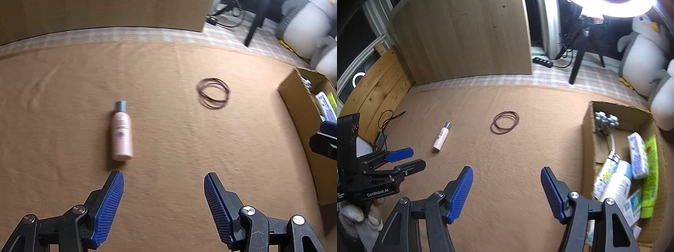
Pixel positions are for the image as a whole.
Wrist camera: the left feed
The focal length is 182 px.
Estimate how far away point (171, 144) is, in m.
0.24
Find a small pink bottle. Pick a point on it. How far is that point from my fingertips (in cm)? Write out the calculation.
Where the fingertips would meet: at (162, 174), depth ≈ 13.1 cm
Small pink bottle: at (121, 134), depth ≈ 21.8 cm
Forward = object depth − fingertip depth = 21.8 − 13.1 = 8.7 cm
Right of the fingertips ≈ -5.0 cm
Down from the fingertips ≈ -2.6 cm
Distance = √(forward² + right² + down²) = √(8.7² + (-5.0)² + (-2.6)²) = 10.4 cm
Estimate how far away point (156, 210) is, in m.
0.20
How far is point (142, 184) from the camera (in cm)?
21.1
